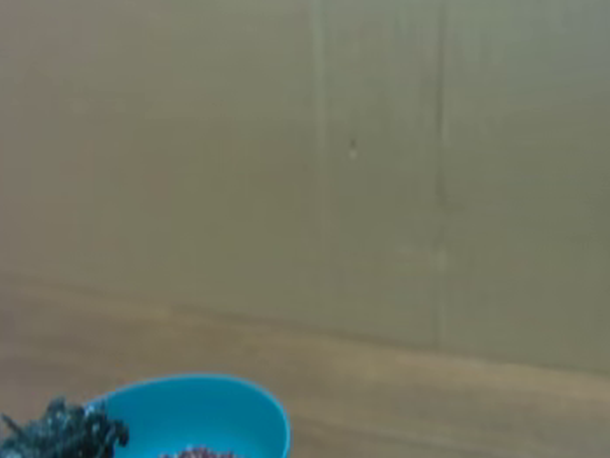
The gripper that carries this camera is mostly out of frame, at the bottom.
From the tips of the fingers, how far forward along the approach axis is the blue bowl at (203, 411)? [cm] 25.3 cm ahead.
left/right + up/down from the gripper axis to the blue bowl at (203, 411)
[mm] The gripper should go 140 mm left and 228 mm down.
